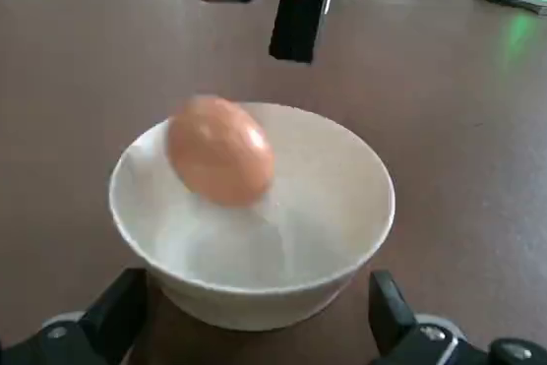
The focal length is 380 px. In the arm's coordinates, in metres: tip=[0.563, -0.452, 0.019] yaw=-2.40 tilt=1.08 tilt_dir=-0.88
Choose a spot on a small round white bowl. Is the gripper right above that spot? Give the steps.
Small round white bowl: pixel (279, 279)
Going straight down, the gripper lands at: (258, 292)
Offset right in the image ≈ 0.009 m
Offset up in the image ≈ 0.007 m
Image right, in the arm's axes = (cos(yaw), sin(yaw)) = (cos(-2.40), sin(-2.40)) = (-0.737, -0.675)
Image up, in the arm's axes = (-sin(yaw), cos(yaw)) = (0.675, -0.737)
Move = offset right × image right + offset up × image up = 0.009 × (-0.737, -0.675) + 0.007 × (0.675, -0.737) = (-0.002, -0.011) m
New position = tip + move = (0.563, -0.452) + (-0.002, -0.011) = (0.561, -0.463) m
Length of the move = √((-0.002)² + (-0.011)²) = 0.011 m
Lined up (within 0.02 m)? 0.011 < 0.02, so yes
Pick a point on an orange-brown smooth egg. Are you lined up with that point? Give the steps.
Orange-brown smooth egg: pixel (218, 151)
Going straight down, the gripper lands at: (258, 292)
Offset right in the image ≈ -0.022 m
Offset up in the image ≈ 0.040 m
Image right, in the arm's axes = (cos(yaw), sin(yaw)) = (cos(-2.40), sin(-2.40)) = (-0.737, -0.675)
Image up, in the arm's axes = (-sin(yaw), cos(yaw)) = (0.675, -0.737)
Move = offset right × image right + offset up × image up = -0.022 × (-0.737, -0.675) + 0.040 × (0.675, -0.737) = (0.043, -0.015) m
New position = tip + move = (0.563, -0.452) + (0.043, -0.015) = (0.606, -0.467) m
Length of the move = √(0.043² + (-0.015)²) = 0.046 m
Lined up (within 0.02 m)? 0.046 ≥ 0.02, so no
